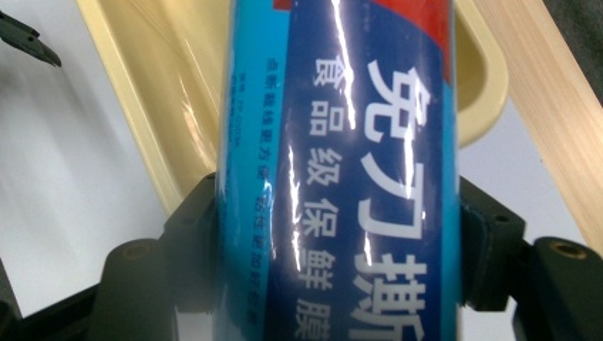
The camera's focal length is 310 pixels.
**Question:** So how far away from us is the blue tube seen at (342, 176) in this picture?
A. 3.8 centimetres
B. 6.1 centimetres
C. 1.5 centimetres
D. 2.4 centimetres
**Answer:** B

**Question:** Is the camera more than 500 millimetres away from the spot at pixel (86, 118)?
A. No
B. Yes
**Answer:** A

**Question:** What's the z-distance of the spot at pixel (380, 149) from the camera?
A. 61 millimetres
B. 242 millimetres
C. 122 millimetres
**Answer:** A

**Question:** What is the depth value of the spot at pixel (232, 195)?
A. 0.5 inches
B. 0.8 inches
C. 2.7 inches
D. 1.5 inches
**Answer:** C

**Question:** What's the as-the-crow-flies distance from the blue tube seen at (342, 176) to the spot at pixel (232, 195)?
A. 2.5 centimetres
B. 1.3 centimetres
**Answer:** A

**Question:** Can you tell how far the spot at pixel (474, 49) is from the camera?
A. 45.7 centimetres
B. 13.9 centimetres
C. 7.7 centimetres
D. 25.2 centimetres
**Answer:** B

